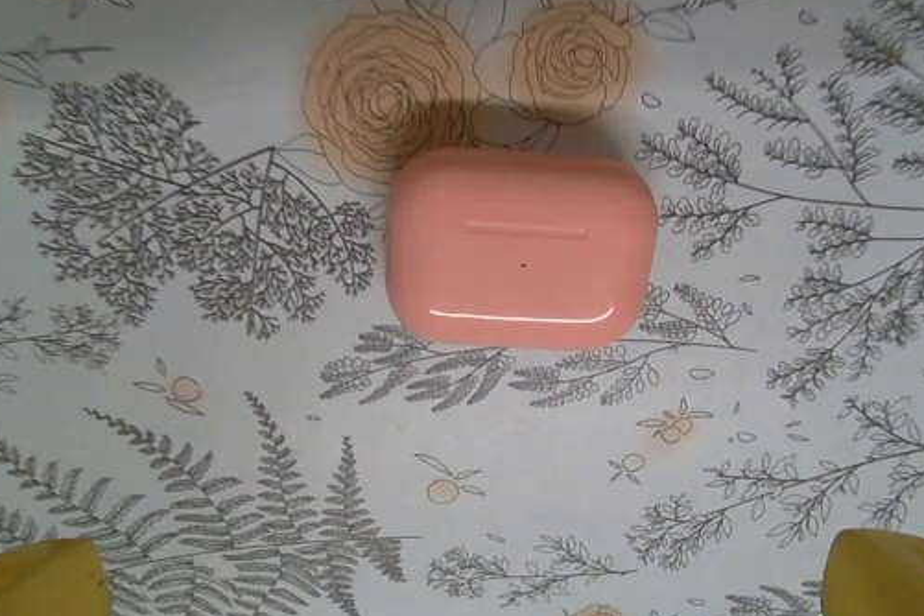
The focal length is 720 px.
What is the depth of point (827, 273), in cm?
17.7
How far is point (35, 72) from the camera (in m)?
0.161
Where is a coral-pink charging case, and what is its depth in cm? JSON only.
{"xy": [519, 242], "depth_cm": 15.3}
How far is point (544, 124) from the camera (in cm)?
16.5
